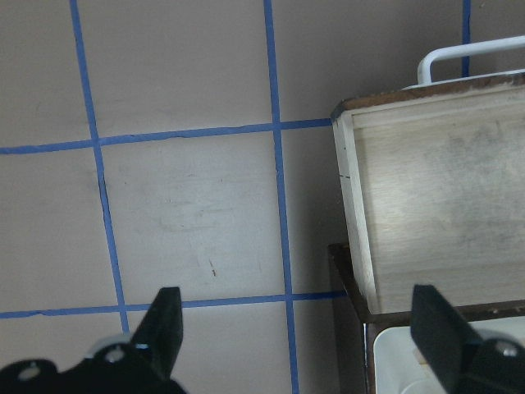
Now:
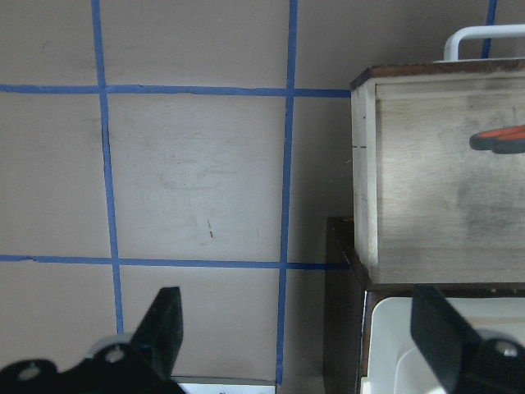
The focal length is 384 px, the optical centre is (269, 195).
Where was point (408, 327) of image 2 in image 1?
[408, 357]
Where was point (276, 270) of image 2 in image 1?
[283, 303]
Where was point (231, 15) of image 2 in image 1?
[212, 59]
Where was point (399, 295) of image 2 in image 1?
[398, 325]
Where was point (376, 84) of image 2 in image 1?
[353, 115]
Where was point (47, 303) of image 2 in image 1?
[59, 356]
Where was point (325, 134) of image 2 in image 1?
[315, 163]
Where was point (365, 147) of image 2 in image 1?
[349, 177]
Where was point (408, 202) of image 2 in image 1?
[402, 225]
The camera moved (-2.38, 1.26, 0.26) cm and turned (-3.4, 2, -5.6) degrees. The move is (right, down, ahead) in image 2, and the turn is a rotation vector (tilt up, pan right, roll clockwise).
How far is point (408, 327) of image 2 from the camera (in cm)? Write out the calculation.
Match in image 1: (408, 357)
Lens distortion: small
Corrected for the turn = (408, 357) rotated by (3.4, -2, 5.6) degrees = (375, 341)
Shift in x = 375 - 408 = -33 px
Pixels from centre = 375 - 269 = 106 px
Depth = (focal length * move right - pixels from centre * move ahead) / shift = (384 * (-2.38) - 106 * 0.26) / (-33) = (-913.92 - 27.56) / (-33) = -941.48 / (-33) = 28.5 cm
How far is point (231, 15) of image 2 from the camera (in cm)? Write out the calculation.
Match in image 1: (212, 59)
Lens distortion: small
Corrected for the turn = (212, 59) rotated by (3.4, -2, 5.6) degrees = (212, 26)
Shift in x = 212 - 231 = -19 px
Pixels from centre = 212 - 269 = -57 px
Depth = (focal length * move right - pixels from centre * move ahead) / shift = (384 * (-2.38) - (-57) * 0.26) / (-19) = (-913.92 - (-14.82)) / (-19) = -899.1 / (-19) = 47.3 cm
